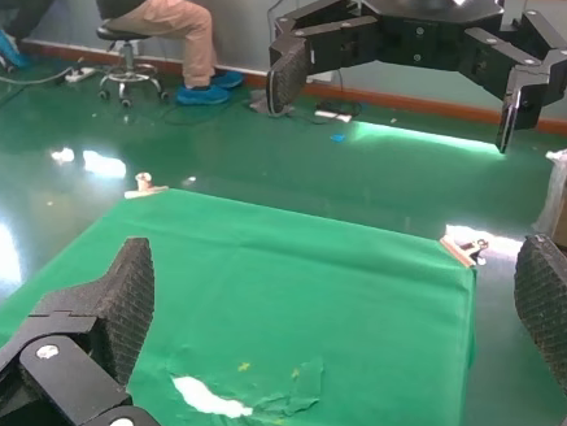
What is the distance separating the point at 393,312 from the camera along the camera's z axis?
74.8cm

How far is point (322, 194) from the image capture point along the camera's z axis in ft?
8.283

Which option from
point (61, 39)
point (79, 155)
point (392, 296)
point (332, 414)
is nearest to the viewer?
point (332, 414)

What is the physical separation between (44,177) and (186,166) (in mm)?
662

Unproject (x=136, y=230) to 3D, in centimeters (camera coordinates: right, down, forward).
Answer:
(-23.2, 2.8, 90.4)

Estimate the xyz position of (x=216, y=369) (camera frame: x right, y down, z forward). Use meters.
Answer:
(-0.079, 0.184, 0.662)

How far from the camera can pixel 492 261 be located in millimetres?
1963

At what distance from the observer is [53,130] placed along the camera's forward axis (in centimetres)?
315.5

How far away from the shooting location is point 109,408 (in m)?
0.090

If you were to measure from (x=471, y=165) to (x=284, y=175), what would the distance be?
91.5 centimetres

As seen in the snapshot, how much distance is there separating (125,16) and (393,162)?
5.026 ft

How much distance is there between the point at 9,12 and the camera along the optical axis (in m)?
3.887

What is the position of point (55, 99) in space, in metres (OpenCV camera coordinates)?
(-1.411, -0.703, 3.544)

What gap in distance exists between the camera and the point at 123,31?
2.984m

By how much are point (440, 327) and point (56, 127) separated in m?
2.924

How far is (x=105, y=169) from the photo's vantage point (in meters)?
2.772

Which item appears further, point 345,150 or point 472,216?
point 345,150

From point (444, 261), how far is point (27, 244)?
1.876 metres

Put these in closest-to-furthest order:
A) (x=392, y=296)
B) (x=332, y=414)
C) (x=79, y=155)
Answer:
(x=332, y=414), (x=392, y=296), (x=79, y=155)

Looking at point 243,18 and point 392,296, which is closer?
point 392,296

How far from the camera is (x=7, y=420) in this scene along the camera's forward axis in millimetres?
98

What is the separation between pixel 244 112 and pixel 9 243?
1.549 m

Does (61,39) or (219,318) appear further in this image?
(61,39)
